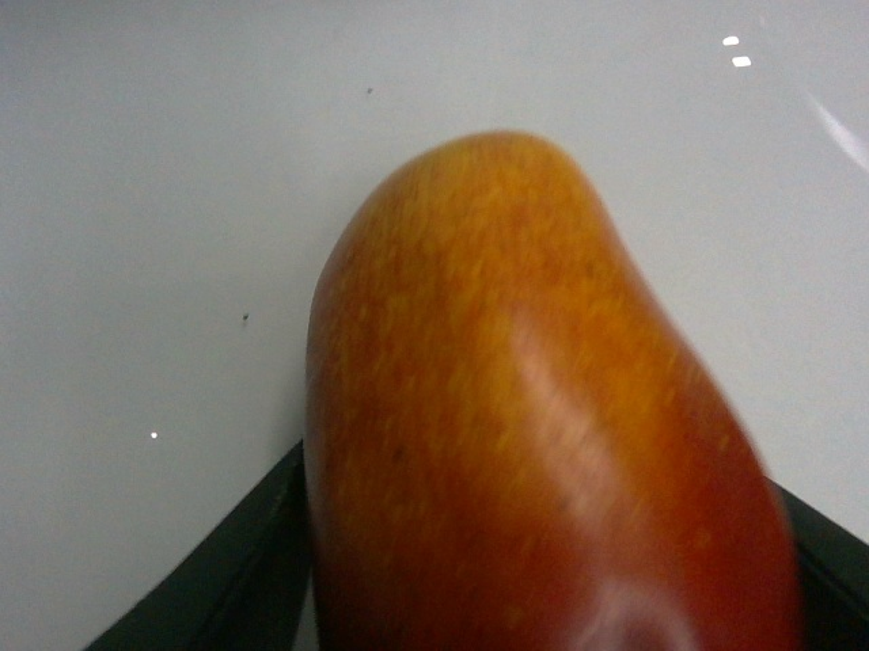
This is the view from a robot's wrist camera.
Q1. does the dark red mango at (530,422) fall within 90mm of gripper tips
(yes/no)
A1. Yes.

